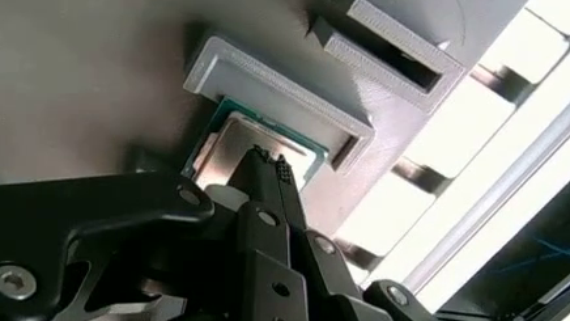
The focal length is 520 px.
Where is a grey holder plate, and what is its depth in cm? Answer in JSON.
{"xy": [222, 71], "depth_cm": 14.8}
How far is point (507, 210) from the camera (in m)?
0.190
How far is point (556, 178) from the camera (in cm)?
18.3
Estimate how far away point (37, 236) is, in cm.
8.2
